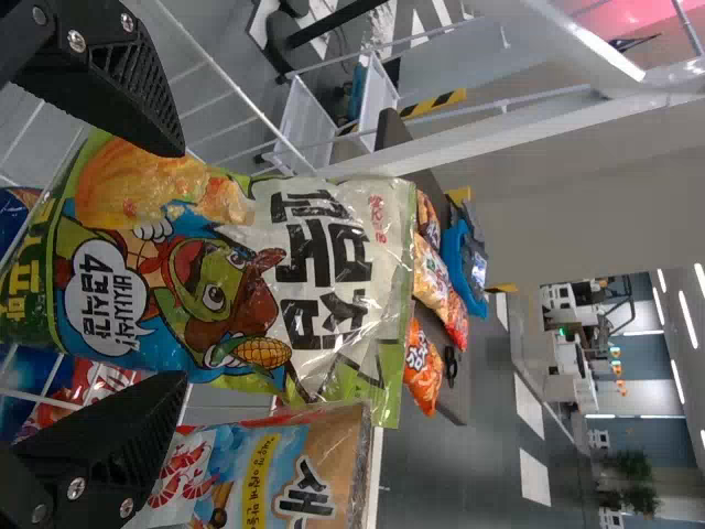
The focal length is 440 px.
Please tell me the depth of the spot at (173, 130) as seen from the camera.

14.8 cm

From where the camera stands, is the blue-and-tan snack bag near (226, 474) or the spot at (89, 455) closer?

the spot at (89, 455)

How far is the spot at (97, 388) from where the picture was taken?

26.5 cm

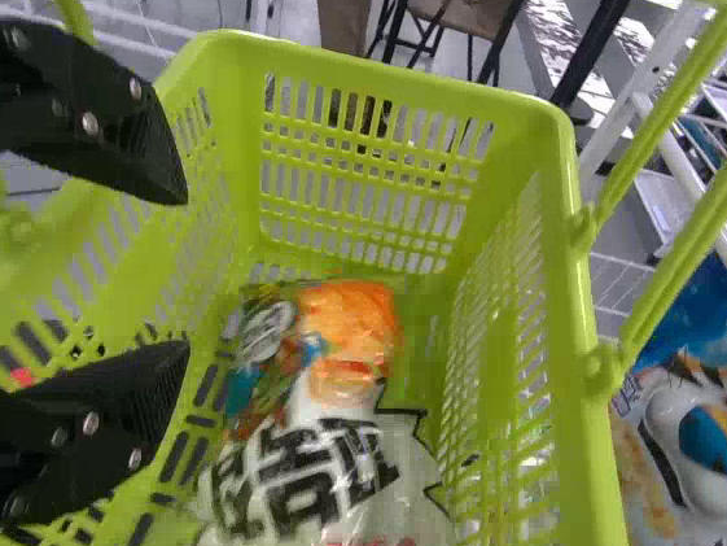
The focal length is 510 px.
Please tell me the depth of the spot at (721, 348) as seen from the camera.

40.6 cm

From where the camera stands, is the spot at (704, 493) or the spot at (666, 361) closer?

the spot at (704, 493)

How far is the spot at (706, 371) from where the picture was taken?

41.2 cm

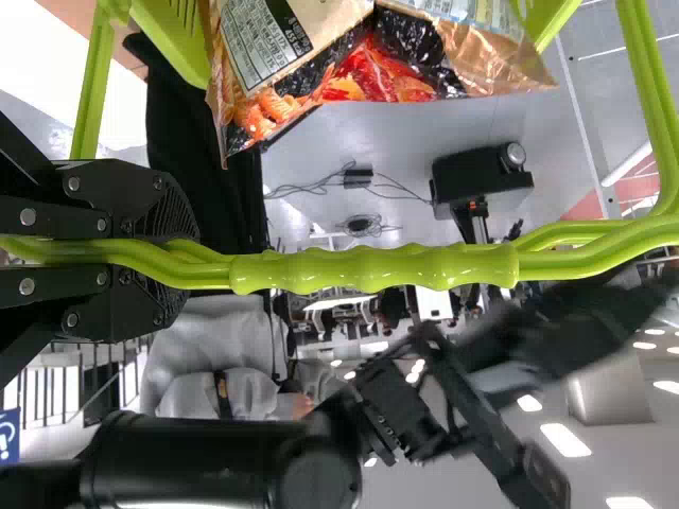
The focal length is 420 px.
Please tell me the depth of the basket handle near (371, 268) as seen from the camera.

14.0 cm

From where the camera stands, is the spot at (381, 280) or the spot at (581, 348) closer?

the spot at (381, 280)

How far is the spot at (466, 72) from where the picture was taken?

23.7 cm

